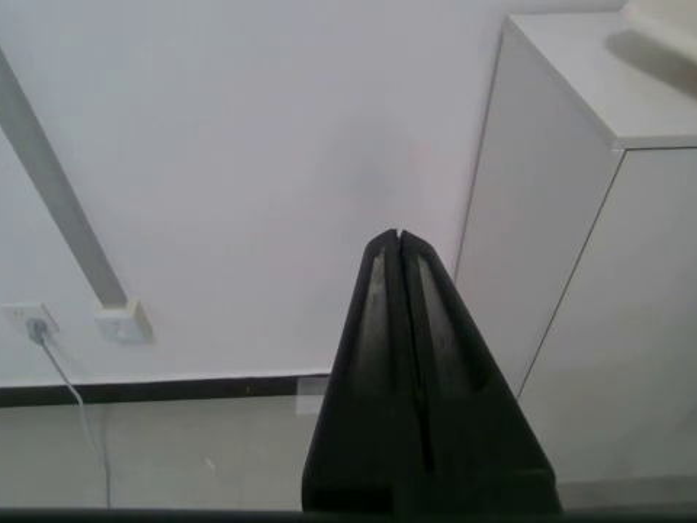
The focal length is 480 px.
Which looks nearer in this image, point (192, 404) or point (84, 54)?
point (84, 54)

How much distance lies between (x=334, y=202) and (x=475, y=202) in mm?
215

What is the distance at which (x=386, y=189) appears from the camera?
729 millimetres

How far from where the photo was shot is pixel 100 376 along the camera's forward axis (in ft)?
3.444

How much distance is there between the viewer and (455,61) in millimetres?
597

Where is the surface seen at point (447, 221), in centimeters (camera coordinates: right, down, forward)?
(16.2, -6.5, 77.8)

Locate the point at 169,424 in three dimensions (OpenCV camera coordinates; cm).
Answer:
(-40.1, 36.6, 107.1)

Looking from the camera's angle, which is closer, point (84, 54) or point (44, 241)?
point (84, 54)

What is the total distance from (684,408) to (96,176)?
2.926 feet

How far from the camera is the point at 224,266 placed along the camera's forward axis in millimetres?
832

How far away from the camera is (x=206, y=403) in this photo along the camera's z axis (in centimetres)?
110.4

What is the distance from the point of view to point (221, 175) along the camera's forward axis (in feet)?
2.299

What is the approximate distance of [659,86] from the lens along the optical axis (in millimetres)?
402

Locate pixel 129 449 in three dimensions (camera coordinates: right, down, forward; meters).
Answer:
(-0.475, 0.409, 1.040)

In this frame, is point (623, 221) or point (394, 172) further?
point (394, 172)

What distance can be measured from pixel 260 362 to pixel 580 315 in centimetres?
71.8

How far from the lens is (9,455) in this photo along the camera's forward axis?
3.400 feet

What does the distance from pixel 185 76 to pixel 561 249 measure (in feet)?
1.593

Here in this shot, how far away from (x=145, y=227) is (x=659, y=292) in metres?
0.700

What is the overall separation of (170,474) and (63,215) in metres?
0.590

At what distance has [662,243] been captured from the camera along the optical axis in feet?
1.349

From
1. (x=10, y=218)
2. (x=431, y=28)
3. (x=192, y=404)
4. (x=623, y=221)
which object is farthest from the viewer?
(x=192, y=404)

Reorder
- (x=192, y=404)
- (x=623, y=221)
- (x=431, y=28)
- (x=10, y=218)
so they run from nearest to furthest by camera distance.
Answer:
(x=623, y=221)
(x=431, y=28)
(x=10, y=218)
(x=192, y=404)
